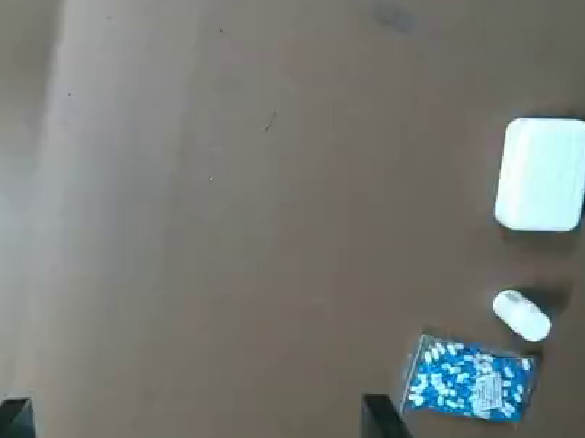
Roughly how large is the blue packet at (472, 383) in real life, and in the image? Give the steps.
True size ≈ 13.9 cm
Opposite edges: (409, 371), (530, 395)
Size in the image = √((530 - 409)² + (395 - 371)²) = 123 px
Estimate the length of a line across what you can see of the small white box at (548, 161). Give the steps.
True size ≈ 10.7 cm
Opposite edges: (539, 230), (554, 118)
Size in the image = √((554 - 539)² + (230 - 118)²) = 113 px
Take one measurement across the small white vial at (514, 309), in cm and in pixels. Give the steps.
True size ≈ 6.1 cm
Opposite edges: (496, 295), (546, 335)
Size in the image = √((546 - 496)² + (335 - 295)²) = 64 px
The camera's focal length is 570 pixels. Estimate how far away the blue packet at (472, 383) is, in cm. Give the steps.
Depth = focal length × true size / size in the image = 570 × 13.9 / 123 = 64.4 cm
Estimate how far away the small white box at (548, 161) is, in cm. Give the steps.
Depth = focal length × true size / size in the image = 570 × 10.7 / 113 = 54.0 cm
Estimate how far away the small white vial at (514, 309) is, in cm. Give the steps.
Depth = focal length × true size / size in the image = 570 × 6.1 / 64 = 54.3 cm
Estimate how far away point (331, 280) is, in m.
0.585
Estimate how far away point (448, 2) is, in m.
0.523
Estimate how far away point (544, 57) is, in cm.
53.7
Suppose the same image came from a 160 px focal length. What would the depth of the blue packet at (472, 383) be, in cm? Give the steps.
Depth = focal length × true size / size in the image = 160 × 13.9 / 123 = 18.1 cm
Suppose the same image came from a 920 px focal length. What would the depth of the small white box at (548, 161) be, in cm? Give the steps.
Depth = focal length × true size / size in the image = 920 × 10.7 / 113 = 87.1 cm
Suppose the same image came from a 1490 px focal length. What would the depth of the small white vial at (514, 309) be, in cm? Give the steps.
Depth = focal length × true size / size in the image = 1490 × 6.1 / 64 = 142.0 cm
